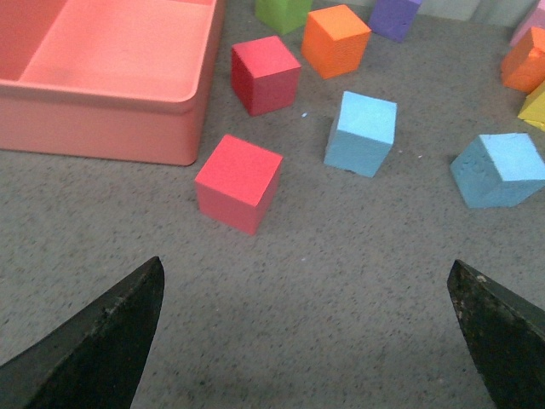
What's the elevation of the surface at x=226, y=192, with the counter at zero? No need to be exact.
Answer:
57 millimetres
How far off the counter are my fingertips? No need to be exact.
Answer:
203 millimetres
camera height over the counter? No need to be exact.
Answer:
298 millimetres
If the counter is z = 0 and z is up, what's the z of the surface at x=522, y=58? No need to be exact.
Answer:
42 millimetres
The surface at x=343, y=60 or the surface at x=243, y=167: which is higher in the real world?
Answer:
The surface at x=243, y=167
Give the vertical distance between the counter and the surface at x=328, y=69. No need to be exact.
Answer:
17 millimetres
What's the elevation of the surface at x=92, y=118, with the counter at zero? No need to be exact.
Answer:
70 millimetres
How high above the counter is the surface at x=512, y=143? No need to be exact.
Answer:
61 millimetres
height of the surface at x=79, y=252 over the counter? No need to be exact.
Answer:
0 millimetres
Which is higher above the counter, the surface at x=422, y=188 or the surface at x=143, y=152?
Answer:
The surface at x=143, y=152
